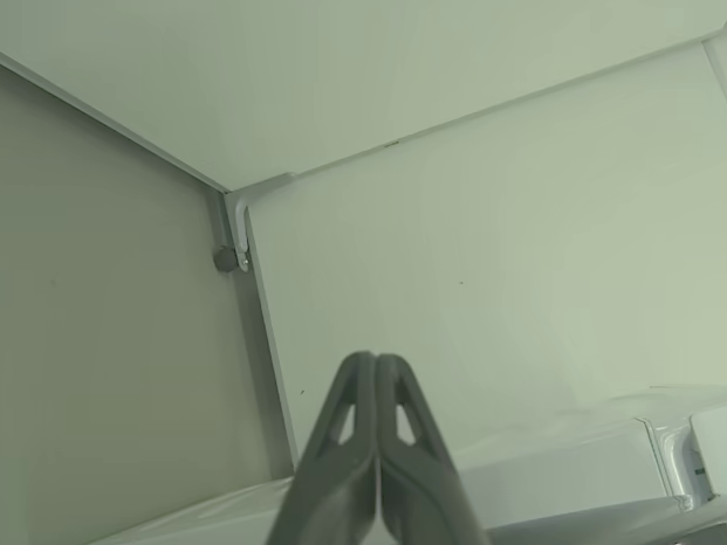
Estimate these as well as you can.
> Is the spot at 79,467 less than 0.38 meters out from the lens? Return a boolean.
False
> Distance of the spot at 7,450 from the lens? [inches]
Maybe 26 inches.
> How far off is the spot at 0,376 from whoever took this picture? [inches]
Somewhere near 27 inches.
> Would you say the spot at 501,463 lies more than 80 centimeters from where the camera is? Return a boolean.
False
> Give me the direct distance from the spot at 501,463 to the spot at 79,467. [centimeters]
It comes to 55 centimeters.
